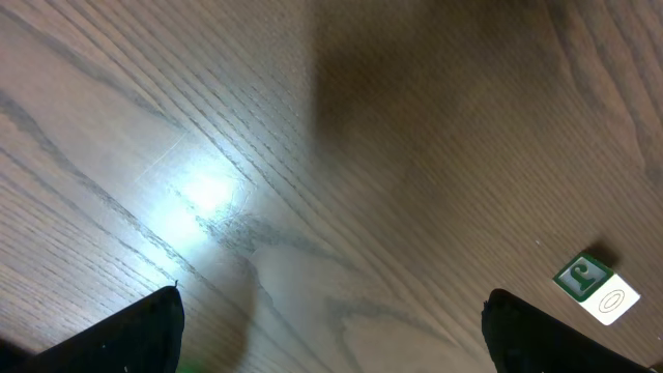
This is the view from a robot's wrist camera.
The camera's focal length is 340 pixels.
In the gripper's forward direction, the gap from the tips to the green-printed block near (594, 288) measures 10.1 centimeters.
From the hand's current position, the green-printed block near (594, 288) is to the right.
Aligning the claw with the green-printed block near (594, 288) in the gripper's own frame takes 17.6 centimeters right and 8.8 centimeters down.
